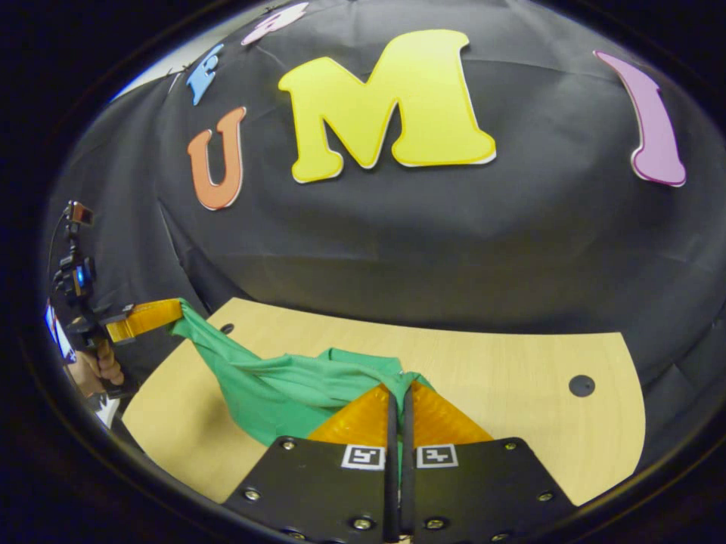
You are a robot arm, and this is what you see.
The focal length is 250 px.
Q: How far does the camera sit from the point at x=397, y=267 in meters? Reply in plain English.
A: I'd estimate 0.424 m.
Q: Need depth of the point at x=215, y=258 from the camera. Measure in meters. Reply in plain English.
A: I'd estimate 0.674 m.
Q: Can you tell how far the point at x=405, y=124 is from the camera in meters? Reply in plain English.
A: That's 0.286 m.
